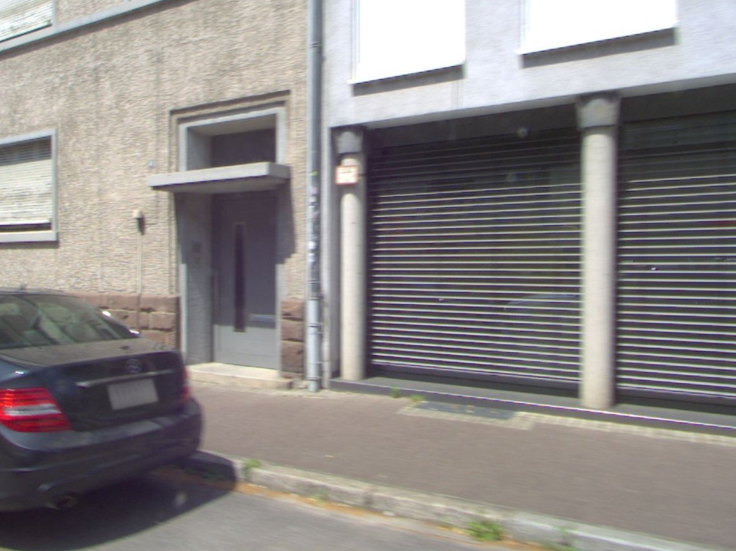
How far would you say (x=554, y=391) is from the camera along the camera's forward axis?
650cm

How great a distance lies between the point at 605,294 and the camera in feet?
19.6

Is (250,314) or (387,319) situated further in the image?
(250,314)

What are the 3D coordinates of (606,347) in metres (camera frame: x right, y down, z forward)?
(2.06, 0.61, 5.95)

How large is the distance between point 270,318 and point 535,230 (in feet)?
10.9

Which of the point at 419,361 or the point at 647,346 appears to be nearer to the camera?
the point at 647,346

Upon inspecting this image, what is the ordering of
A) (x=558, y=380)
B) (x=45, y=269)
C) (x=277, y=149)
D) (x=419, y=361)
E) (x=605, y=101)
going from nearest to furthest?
1. (x=605, y=101)
2. (x=558, y=380)
3. (x=419, y=361)
4. (x=277, y=149)
5. (x=45, y=269)

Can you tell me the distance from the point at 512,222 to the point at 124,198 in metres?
5.16

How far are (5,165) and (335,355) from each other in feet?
22.4

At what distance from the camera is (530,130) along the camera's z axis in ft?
21.1

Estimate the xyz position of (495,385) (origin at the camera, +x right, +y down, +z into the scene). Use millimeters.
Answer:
(1275, 1084, 6753)

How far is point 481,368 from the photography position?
6853 mm

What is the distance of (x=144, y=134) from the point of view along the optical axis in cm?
826

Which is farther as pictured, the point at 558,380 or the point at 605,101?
the point at 558,380

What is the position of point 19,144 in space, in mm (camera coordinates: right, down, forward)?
(-5707, -2077, 9668)

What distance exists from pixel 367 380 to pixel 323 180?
2193mm

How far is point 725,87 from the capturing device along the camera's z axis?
19.0 feet

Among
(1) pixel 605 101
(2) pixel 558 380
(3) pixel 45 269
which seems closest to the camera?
(1) pixel 605 101

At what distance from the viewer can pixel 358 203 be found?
276 inches

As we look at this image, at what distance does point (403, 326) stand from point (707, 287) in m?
2.86

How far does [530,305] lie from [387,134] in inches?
91.1

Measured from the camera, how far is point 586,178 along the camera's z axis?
6267 millimetres

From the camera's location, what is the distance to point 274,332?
313 inches
